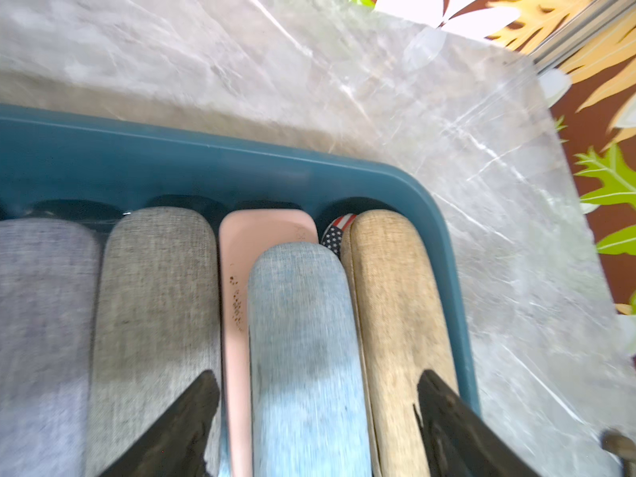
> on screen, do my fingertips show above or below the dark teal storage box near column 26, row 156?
In the 2D image, the fingertips are below the dark teal storage box near column 26, row 156.
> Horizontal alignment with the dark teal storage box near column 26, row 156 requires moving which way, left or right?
Left, no doubt.
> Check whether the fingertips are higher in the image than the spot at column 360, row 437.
Yes.
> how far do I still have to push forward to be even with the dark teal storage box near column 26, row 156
Still 68 mm.
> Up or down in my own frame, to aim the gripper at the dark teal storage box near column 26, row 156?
The gripper should go up.
